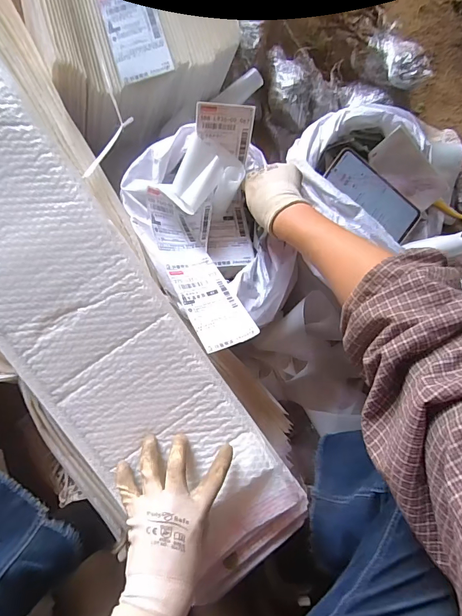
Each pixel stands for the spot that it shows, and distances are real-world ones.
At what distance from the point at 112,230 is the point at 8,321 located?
0.489ft

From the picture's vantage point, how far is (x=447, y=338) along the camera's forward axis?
29.2 centimetres

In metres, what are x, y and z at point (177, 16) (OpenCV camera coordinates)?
(-0.073, -0.401, 0.525)

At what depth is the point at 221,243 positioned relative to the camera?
1.857ft

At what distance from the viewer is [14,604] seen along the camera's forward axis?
15.82 inches

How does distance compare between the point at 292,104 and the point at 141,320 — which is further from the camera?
the point at 292,104

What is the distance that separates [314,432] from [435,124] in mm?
660

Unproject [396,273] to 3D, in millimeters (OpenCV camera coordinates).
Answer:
(146, -31, 336)

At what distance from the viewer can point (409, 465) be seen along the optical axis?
0.927ft

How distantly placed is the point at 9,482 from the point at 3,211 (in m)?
0.343

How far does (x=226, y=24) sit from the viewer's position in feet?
1.724

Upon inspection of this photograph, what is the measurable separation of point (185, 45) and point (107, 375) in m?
0.457

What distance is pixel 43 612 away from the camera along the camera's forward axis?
0.601 m

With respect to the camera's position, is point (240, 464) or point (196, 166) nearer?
point (240, 464)

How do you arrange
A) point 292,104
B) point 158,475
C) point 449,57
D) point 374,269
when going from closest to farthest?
point 374,269, point 158,475, point 292,104, point 449,57

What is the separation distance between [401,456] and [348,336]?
114mm

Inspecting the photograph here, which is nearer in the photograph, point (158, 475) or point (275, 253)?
point (158, 475)

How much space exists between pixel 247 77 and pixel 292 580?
81.5 cm

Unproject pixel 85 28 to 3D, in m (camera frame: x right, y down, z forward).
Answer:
(-0.195, -0.375, 0.511)

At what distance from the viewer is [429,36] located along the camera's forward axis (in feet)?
2.497

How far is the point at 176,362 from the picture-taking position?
442 millimetres

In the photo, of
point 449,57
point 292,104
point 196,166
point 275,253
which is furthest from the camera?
point 449,57

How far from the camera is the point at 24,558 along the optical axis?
1.403 ft
